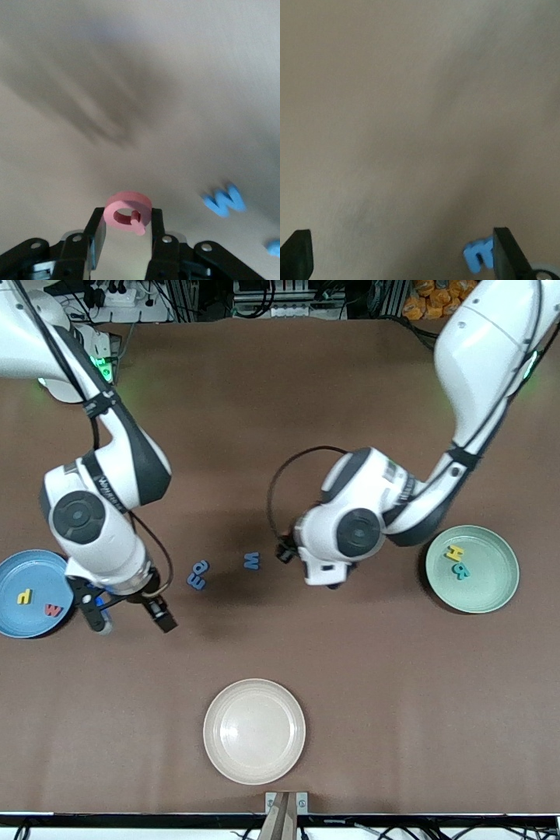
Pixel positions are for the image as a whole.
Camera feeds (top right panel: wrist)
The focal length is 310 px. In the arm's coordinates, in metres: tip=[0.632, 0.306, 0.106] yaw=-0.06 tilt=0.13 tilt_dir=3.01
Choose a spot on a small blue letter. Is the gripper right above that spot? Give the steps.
Small blue letter: pixel (478, 254)
Going straight down, the gripper lands at: (426, 174)
Gap right in the picture ≈ 0.046 m
Gap up in the picture ≈ -0.072 m
Picture right, in the arm's axes = (cos(yaw), sin(yaw)) = (cos(-0.06), sin(-0.06)) = (0.998, -0.060)
Picture up, in the arm's axes = (-sin(yaw), cos(yaw)) = (0.060, 0.998)
Move = gap right × picture right + gap up × picture up = 0.046 × (0.998, -0.060) + (-0.072) × (0.060, 0.998) = (0.042, -0.075) m
New position = tip + move = (0.632, 0.306) + (0.042, -0.075) = (0.674, 0.231) m
Length of the move = √(0.042² + (-0.075)²) = 0.086 m
Lined up (within 0.02 m)? 0.086 ≥ 0.02, so no
